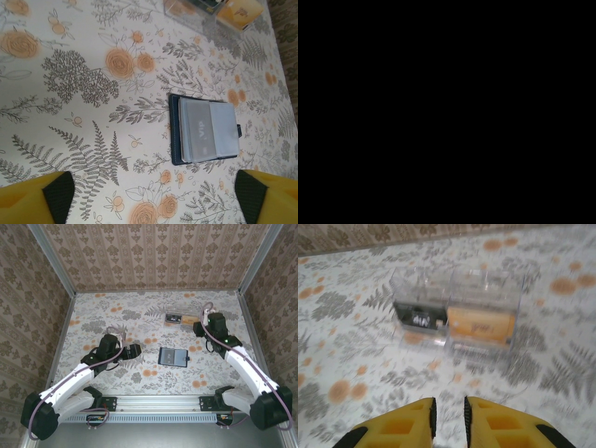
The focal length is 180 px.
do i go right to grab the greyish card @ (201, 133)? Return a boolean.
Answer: True
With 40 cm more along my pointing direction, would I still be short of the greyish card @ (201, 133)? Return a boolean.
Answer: False
